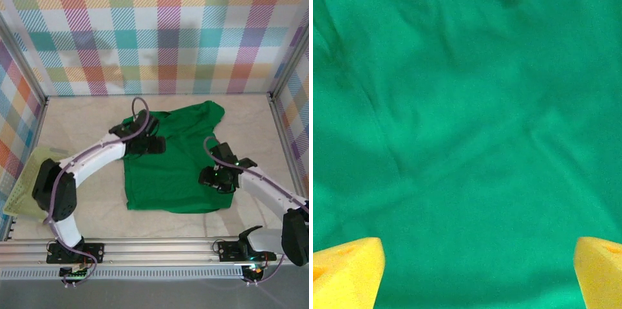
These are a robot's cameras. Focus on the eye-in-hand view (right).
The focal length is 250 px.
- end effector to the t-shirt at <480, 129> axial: 16 centimeters
